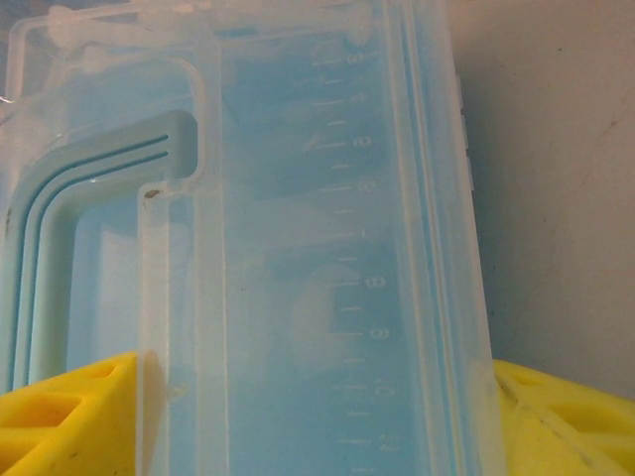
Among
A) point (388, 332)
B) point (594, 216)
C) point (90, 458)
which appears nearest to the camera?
point (90, 458)

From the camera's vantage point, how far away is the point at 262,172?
0.317 feet

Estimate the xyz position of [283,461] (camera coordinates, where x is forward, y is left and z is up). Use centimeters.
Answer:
(8.1, 0.7, -4.7)

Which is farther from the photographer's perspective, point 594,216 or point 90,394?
point 594,216

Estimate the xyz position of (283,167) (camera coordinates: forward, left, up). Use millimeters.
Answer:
(95, 8, 17)

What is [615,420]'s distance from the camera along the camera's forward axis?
0.065m

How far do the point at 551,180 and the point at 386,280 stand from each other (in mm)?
83

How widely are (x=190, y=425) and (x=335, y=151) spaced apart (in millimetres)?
70

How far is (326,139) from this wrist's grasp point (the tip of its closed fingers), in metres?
0.058

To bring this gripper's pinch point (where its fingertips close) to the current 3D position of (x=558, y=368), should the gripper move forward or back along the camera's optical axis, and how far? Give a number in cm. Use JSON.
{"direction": "forward", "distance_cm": 3.0}

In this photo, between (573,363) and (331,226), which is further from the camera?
(573,363)

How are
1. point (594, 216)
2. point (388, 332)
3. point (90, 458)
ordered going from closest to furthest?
1. point (90, 458)
2. point (388, 332)
3. point (594, 216)

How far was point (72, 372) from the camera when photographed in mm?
81

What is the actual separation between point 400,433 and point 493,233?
0.096 m

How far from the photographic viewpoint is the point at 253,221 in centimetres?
9.3

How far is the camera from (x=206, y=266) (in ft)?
0.305

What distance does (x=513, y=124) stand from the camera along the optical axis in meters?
0.141

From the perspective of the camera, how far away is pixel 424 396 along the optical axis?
0.076 metres

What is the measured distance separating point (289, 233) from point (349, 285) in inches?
0.73

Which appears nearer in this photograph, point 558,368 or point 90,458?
point 90,458

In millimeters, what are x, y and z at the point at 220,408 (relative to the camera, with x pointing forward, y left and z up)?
(86, 21, -38)

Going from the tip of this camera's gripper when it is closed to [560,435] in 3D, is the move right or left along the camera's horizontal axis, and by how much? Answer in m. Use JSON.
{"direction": "right", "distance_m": 0.036}

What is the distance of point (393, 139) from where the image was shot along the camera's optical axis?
8.9 centimetres

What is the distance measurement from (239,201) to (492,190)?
0.101 metres

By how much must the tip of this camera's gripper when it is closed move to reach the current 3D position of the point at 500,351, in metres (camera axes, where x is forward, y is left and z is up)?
(0.048, -0.067, -0.008)

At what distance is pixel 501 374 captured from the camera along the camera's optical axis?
80mm

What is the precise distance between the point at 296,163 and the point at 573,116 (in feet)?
0.306
